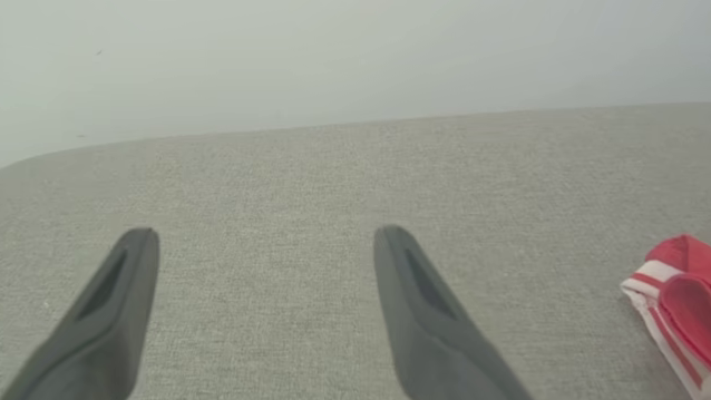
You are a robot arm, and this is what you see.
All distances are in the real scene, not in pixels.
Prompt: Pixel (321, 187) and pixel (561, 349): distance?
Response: Best guess: 19.4 cm.

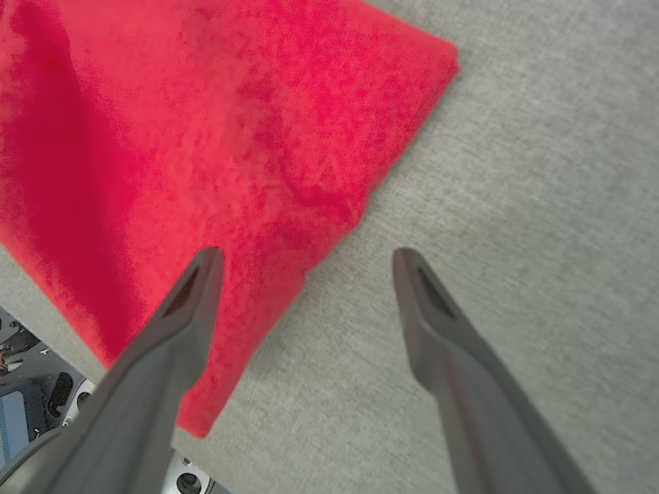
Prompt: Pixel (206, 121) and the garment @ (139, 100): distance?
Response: Best guess: 3.4 cm.

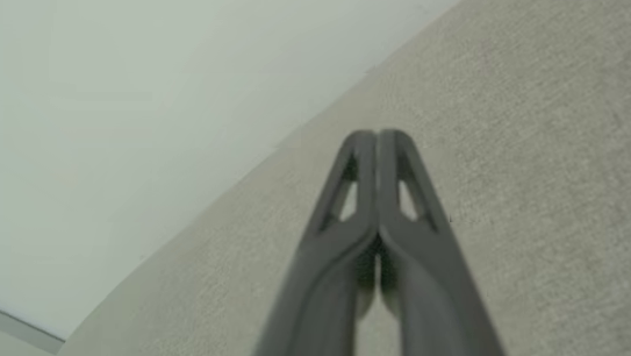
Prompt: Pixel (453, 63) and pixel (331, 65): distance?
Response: Best guess: 34.4 cm.

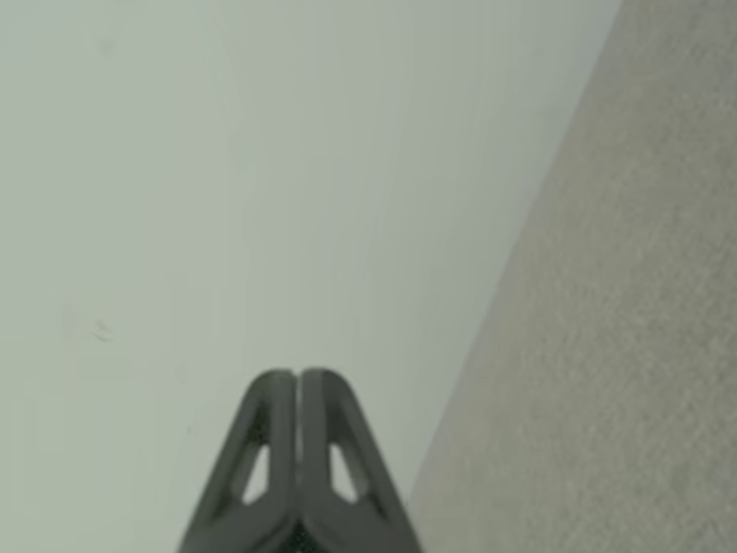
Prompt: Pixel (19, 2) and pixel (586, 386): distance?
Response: Best guess: 46.8 cm.

